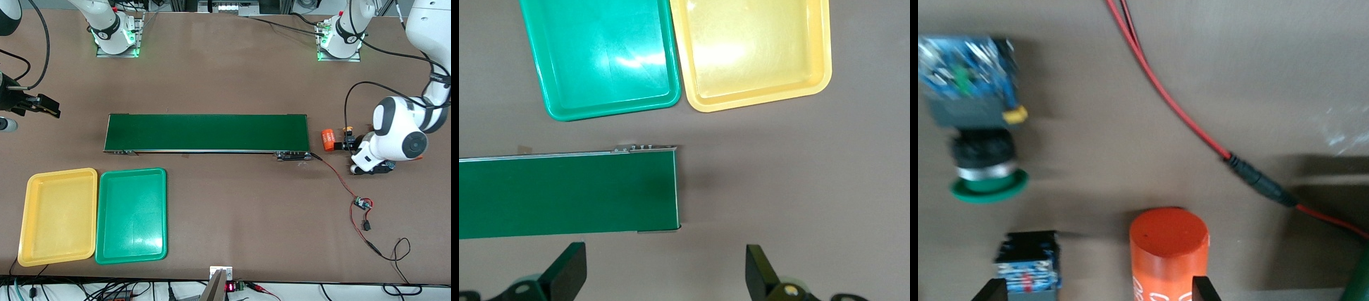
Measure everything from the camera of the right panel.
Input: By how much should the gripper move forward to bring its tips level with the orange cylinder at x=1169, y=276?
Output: 0.8 cm
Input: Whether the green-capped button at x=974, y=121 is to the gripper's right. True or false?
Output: false
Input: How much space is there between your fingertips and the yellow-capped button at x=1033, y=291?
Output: 5.2 cm
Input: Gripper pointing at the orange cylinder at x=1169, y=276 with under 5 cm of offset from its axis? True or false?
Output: true
